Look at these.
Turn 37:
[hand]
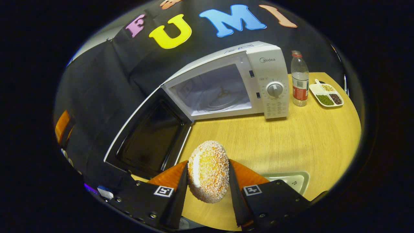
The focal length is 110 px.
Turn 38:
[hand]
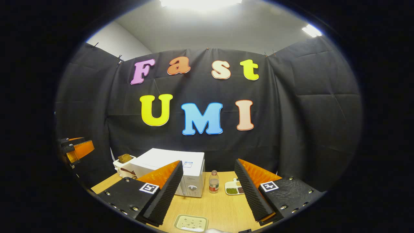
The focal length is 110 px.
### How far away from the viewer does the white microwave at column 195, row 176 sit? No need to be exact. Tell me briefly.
I'd say 41 cm.

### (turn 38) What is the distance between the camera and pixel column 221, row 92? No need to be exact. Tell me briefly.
About 88 cm from the camera.

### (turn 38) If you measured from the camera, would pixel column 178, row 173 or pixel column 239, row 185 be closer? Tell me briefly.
Pixel column 178, row 173 is closer.

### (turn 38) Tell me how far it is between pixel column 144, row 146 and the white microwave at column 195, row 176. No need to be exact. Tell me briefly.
Roughly 71 cm.

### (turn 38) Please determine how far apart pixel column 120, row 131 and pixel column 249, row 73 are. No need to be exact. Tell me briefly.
approx 147 cm

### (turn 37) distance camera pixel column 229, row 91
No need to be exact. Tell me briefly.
The depth is 43 cm.

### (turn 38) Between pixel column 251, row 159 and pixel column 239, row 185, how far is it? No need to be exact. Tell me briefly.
Looks like 38 cm.

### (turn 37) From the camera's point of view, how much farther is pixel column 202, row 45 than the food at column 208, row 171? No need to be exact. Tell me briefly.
About 40 cm further away.

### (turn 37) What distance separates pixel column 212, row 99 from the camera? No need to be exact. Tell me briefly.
Depth: 44 cm.

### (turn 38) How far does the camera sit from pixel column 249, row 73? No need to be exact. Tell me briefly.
Pixel column 249, row 73 sits about 90 cm away.

